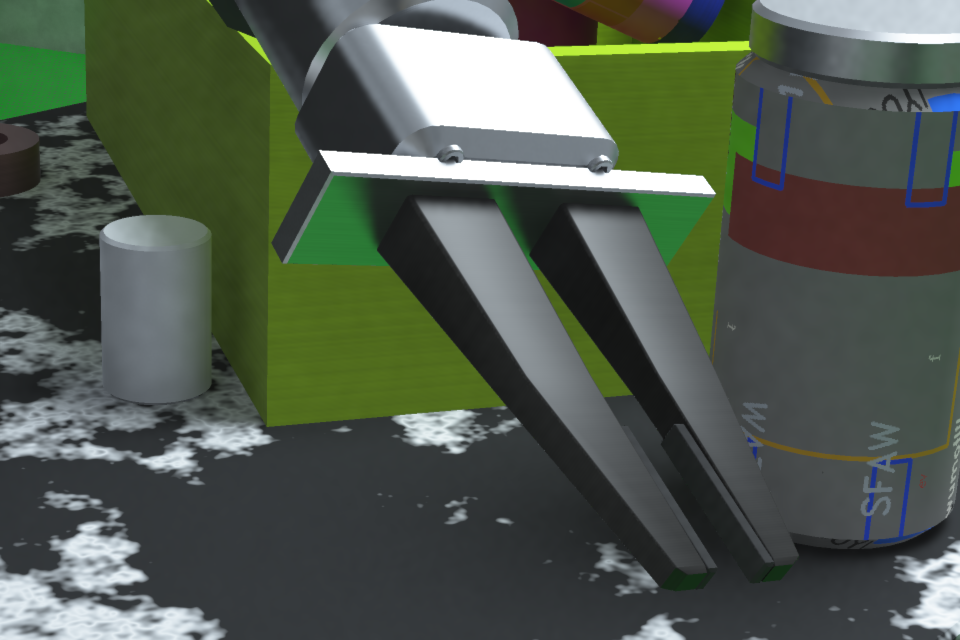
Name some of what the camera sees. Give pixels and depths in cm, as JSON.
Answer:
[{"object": "jar", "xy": [846, 265], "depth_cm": 55.7}]

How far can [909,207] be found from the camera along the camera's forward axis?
21.67 inches

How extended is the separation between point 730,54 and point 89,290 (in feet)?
0.87

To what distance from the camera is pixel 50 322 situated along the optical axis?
0.74 m

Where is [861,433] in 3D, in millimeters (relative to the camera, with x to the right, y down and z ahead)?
(108, 32, 573)

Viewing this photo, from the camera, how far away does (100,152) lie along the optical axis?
95.1cm

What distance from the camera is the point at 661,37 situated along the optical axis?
0.94m

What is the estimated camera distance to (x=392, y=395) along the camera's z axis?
66.8 centimetres

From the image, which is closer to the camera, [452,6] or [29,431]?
[452,6]

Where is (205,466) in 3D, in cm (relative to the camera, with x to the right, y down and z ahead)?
(-8.5, 4.5, 62.6)

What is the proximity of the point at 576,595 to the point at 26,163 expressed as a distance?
0.42 m

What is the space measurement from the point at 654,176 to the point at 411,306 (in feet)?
0.95

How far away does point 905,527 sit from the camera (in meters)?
0.59

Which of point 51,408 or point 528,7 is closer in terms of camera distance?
point 51,408

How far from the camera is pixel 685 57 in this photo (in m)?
0.66

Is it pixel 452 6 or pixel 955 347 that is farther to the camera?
pixel 955 347

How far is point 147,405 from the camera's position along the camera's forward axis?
0.67 m

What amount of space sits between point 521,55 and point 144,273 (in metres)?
0.30
